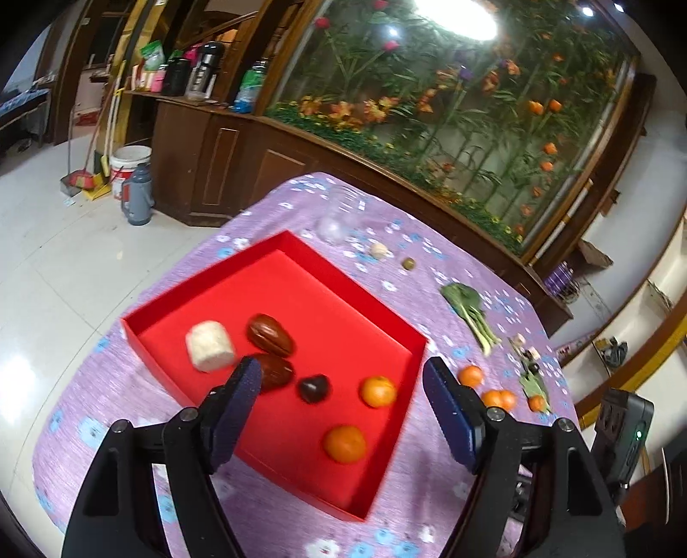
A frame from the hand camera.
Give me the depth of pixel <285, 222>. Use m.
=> about 0.423 metres
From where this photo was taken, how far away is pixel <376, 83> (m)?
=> about 1.026 metres
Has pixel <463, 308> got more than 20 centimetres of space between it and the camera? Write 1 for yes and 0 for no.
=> 1
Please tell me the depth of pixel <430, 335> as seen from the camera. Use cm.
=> about 38.3 centimetres
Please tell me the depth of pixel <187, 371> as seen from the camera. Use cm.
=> about 18.2 centimetres
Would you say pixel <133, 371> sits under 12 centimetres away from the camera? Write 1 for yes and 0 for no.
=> 0
